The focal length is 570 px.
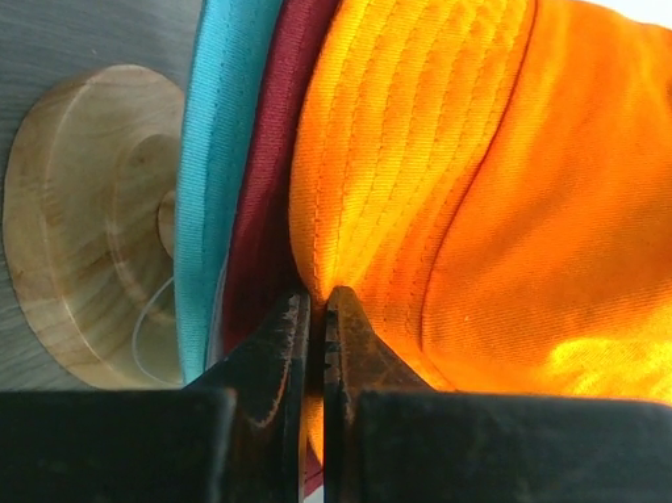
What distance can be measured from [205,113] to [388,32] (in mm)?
51

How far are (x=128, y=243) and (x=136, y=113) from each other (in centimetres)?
6.2

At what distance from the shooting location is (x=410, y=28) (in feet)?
0.481

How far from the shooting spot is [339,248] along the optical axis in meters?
0.148

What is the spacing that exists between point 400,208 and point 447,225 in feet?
0.055

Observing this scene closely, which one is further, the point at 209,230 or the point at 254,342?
the point at 209,230

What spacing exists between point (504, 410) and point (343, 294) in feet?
0.324

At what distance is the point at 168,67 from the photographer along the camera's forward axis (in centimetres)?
32.3

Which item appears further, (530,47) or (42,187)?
(42,187)

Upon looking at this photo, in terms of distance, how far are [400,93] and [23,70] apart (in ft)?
0.537

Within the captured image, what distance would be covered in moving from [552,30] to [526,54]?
0.044ft

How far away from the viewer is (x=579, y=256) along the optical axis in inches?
6.22

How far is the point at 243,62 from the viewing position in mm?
135

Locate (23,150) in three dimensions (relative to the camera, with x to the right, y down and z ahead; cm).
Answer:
(-11.9, -3.9, 21.0)

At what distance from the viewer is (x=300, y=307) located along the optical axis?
122 millimetres

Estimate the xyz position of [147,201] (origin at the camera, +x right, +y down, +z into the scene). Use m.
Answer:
(-0.084, -0.022, 0.250)

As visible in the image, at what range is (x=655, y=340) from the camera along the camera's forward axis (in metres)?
0.162

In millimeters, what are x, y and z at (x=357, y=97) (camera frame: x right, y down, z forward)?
(5, -39, 142)

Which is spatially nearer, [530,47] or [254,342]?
[254,342]

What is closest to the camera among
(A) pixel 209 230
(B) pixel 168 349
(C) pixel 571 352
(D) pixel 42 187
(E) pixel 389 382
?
(E) pixel 389 382

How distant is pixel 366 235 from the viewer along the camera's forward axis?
0.152 metres

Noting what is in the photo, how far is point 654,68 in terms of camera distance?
0.165m

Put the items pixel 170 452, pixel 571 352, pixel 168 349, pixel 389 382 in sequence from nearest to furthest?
pixel 170 452 → pixel 389 382 → pixel 571 352 → pixel 168 349
